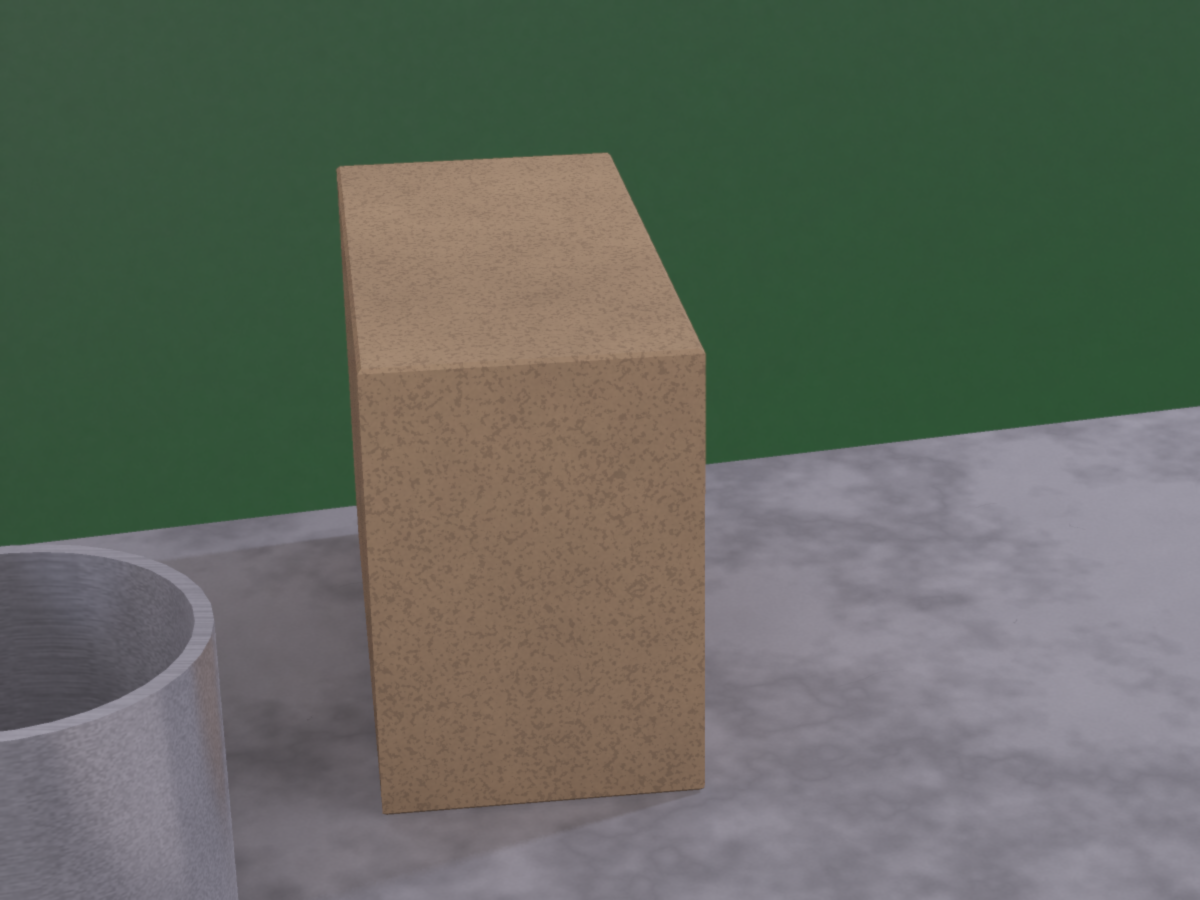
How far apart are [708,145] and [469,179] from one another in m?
2.78

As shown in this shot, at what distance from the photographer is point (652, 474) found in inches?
17.77

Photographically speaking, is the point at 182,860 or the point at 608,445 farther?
the point at 608,445

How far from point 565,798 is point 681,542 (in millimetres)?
59

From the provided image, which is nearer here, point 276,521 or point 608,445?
point 608,445

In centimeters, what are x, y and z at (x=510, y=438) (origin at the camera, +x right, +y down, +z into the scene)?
(-1.6, -0.2, 44.5)

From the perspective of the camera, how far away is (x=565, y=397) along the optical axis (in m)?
0.44

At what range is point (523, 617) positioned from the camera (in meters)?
0.46

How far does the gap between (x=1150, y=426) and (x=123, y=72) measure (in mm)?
3246

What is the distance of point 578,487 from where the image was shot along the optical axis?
45.0 centimetres

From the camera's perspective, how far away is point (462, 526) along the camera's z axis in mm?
451

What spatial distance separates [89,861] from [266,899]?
0.09 m

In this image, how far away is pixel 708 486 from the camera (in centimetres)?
61.7

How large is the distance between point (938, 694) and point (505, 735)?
0.10 metres

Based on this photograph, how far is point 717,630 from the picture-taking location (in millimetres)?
543

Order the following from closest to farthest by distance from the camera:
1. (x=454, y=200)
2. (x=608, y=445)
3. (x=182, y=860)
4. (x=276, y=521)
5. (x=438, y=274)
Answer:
(x=182, y=860), (x=608, y=445), (x=438, y=274), (x=454, y=200), (x=276, y=521)

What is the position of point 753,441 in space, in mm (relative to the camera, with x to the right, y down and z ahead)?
(148, -8, 2334)

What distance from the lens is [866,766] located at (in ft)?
1.60

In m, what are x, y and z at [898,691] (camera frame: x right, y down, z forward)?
(0.064, 0.051, 0.516)

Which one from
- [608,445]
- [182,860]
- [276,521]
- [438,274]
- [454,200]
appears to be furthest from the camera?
[276,521]

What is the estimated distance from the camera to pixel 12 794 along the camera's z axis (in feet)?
1.16

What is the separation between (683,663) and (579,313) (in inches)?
2.77
